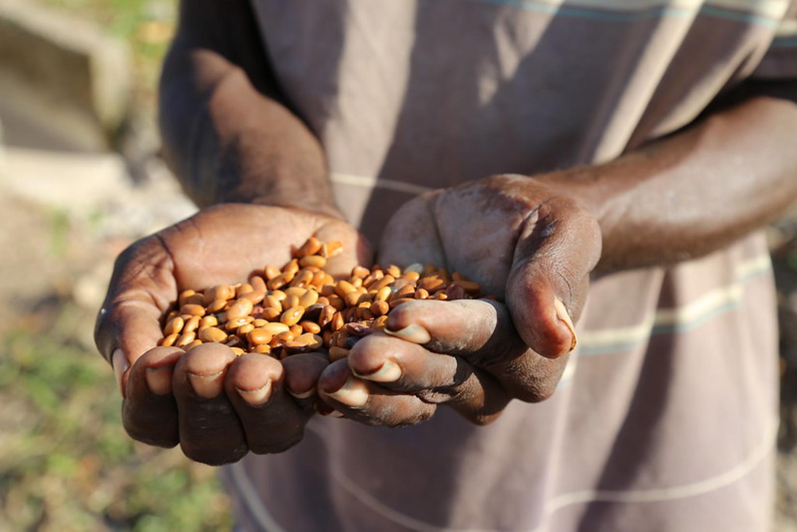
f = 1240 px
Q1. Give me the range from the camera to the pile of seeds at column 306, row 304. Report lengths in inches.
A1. 21.3

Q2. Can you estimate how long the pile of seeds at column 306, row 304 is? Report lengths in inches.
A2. 5.3

